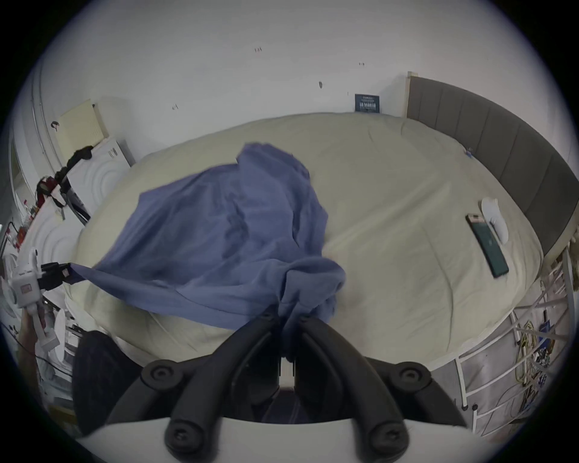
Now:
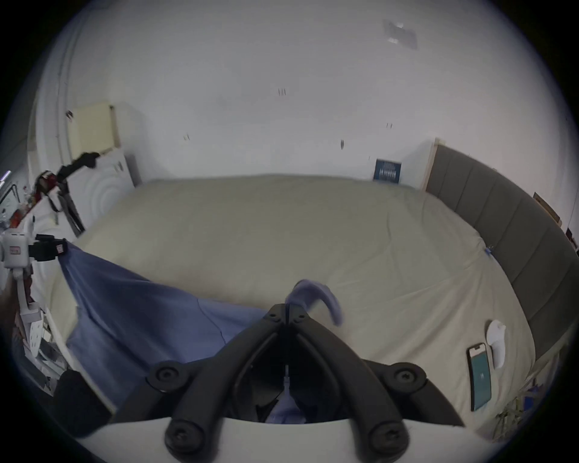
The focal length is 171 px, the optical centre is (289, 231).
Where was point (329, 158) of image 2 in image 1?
[311, 98]
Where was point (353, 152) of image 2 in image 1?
[331, 90]
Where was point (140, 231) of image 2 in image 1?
[150, 184]
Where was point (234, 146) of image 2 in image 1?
[221, 103]
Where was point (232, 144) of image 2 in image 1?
[219, 102]
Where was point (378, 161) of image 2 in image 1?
[357, 95]
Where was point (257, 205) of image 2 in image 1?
[254, 138]
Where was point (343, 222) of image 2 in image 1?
[329, 135]
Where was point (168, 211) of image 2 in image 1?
[172, 164]
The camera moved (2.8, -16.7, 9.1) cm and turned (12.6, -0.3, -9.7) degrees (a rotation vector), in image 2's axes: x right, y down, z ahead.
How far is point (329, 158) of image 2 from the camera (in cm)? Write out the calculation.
Match in image 1: (311, 98)
Lens distortion: too large to triangulate
Estimated depth ~ 91.8 cm
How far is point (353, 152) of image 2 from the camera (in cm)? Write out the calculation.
Match in image 1: (331, 90)
Lens distortion: too large to triangulate
Estimated depth ~ 87.7 cm
